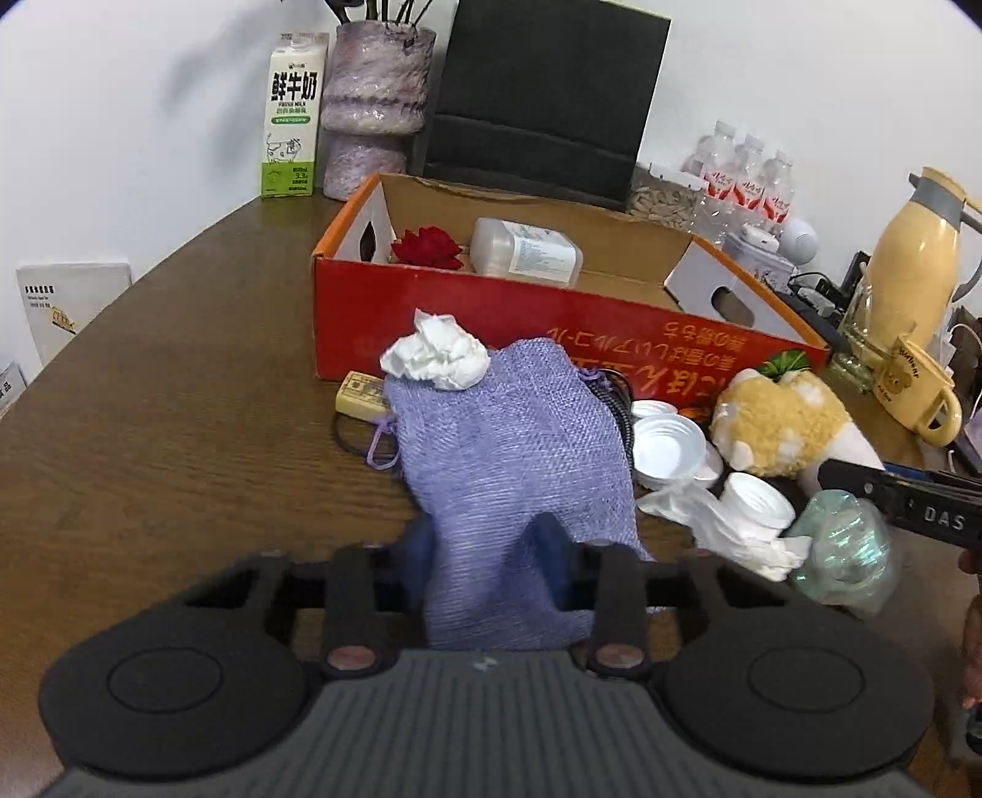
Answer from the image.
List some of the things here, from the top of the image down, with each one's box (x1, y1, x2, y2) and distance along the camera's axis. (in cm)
1. milk carton: [260, 34, 328, 196]; 42.5 cm
2. clear water bottle: [686, 120, 736, 247]; 54.9 cm
3. white plastic bottle: [730, 134, 765, 231]; 56.1 cm
4. white plastic bottle: [762, 150, 795, 231]; 56.3 cm
5. red cardboard box: [312, 175, 829, 408]; 22.4 cm
6. white plastic bottle: [470, 217, 583, 287]; 35.0 cm
7. red flower: [392, 227, 463, 270]; 34.2 cm
8. crumpled white tissue: [380, 309, 490, 390]; 19.1 cm
9. purple cloth: [384, 339, 649, 649]; 17.9 cm
10. yellow plush toy: [711, 369, 883, 495]; 21.5 cm
11. white plastic cap: [720, 471, 795, 531]; 20.1 cm
12. crumpled white tissue: [636, 482, 811, 582]; 17.3 cm

